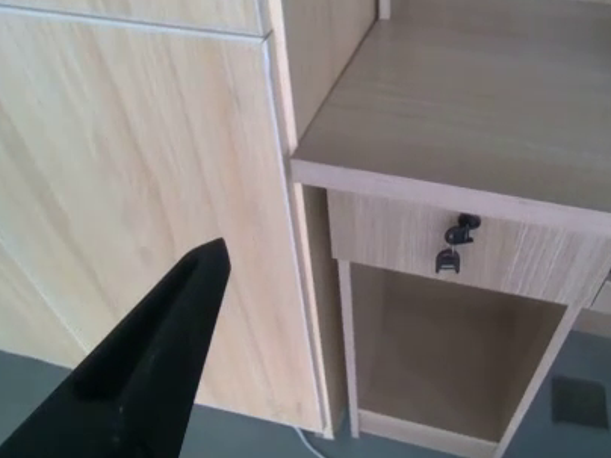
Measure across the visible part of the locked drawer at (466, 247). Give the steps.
Real span ≈ 28.5 cm
Edge pixels: (330, 221), (605, 274)
Apparent span = √((605 − 330)² + (274 − 221)²) = 280 px
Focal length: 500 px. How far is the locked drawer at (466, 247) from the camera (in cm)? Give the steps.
Depth = focal length × real span ÷ apparent span = 500 × 28.5 ÷ 280 = 50.9 cm
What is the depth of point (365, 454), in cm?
101.3
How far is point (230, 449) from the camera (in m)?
1.014
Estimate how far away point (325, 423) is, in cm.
94.8
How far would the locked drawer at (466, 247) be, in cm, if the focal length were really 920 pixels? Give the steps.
Depth = focal length × real span ÷ apparent span = 920 × 28.5 ÷ 280 = 93.6 cm
